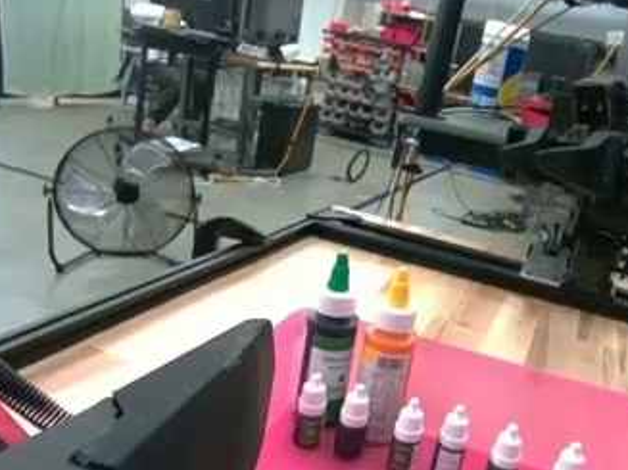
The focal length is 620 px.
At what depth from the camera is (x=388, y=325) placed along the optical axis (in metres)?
0.41

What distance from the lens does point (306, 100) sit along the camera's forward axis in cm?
433.6

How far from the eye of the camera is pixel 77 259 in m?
2.80

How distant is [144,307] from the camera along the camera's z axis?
0.62 metres

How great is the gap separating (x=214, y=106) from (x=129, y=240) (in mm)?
1698

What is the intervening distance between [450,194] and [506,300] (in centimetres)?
335.6

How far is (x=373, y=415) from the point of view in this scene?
424 millimetres

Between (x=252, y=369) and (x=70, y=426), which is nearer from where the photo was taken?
(x=70, y=426)

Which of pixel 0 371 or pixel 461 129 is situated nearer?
pixel 0 371

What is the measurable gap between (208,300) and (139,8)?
3530 mm

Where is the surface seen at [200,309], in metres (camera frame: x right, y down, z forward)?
(-0.109, 0.074, 0.641)

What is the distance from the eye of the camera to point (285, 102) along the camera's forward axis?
430.8cm

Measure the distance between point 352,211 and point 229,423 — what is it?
967 millimetres

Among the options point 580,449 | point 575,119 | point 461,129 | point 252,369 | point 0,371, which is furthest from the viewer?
point 461,129

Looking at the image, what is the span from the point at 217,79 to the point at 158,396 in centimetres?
442.4

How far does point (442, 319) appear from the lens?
73.0 cm

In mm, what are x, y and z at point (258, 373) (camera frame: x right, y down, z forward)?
(-8, 21, 95)

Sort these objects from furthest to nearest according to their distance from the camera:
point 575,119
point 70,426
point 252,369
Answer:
point 575,119
point 252,369
point 70,426

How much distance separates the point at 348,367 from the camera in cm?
42.8

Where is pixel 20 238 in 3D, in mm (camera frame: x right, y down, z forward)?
(-1274, 18, 2977)

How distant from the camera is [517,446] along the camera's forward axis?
39.1 centimetres

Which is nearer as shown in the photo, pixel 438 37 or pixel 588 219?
pixel 588 219
